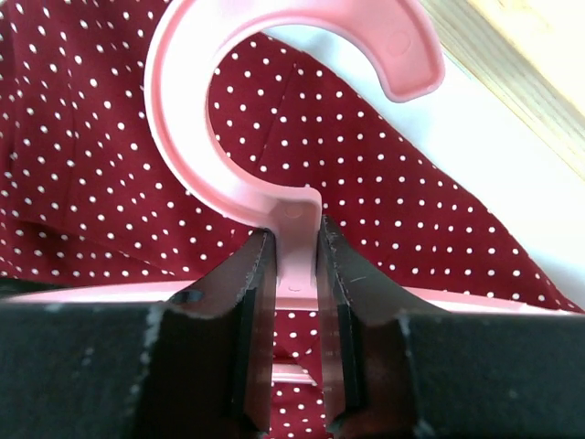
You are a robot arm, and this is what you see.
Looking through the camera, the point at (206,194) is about 4.7 inches away.
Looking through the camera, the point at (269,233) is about 4.8 inches away.
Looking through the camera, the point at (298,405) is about 8.8 inches away.
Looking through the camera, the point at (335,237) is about 4.4 inches away.
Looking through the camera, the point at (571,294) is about 9.0 inches away.
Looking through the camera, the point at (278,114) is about 8.6 inches away.
